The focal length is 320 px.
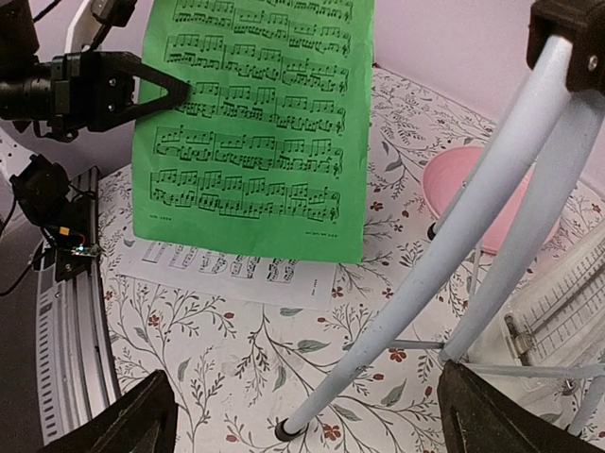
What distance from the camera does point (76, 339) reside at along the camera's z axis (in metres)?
0.328

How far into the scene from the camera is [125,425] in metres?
0.064

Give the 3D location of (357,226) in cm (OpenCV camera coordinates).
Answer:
(4.5, 0.1, 26.7)

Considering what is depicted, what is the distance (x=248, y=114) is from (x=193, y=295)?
8.74 inches

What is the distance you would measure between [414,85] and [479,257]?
0.474 m

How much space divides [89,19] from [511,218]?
50.1 centimetres

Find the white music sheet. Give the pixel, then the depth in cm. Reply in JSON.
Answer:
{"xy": [222, 267], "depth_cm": 37.9}

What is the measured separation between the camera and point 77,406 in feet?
0.873

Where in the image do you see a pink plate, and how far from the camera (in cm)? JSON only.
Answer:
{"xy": [449, 179], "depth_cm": 41.8}

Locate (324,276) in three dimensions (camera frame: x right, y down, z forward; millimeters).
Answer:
(23, 57, 351)

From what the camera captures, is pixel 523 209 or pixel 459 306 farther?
pixel 459 306

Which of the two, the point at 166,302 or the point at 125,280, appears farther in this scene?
the point at 125,280

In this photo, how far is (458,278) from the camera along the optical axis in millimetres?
324

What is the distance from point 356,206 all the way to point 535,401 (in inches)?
10.10

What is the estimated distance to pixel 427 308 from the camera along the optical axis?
0.308m

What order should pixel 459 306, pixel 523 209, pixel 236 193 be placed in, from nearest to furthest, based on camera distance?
pixel 523 209, pixel 236 193, pixel 459 306

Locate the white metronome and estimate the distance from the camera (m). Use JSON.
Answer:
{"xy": [558, 316], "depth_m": 0.166}

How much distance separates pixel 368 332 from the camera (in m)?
0.132

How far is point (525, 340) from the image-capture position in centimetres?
19.5

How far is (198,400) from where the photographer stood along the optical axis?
0.272 metres
